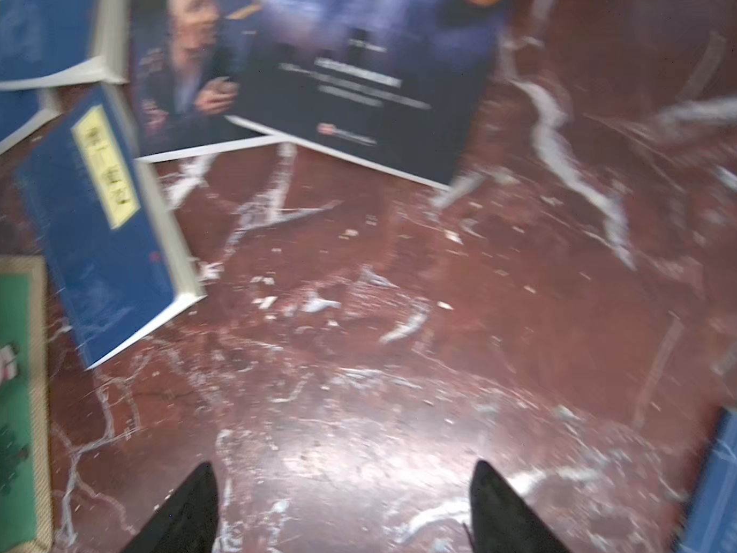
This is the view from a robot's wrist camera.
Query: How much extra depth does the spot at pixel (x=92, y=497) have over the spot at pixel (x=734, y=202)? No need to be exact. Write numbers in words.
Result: Ten centimetres.
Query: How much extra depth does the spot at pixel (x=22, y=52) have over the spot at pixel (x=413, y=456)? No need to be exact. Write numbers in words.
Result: Four centimetres.
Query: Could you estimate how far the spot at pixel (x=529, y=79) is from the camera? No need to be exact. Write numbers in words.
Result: Twenty-two centimetres.
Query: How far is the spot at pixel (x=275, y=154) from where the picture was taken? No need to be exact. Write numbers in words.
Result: Twenty-five centimetres.
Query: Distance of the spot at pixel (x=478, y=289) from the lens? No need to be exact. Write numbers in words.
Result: Twenty-three centimetres.
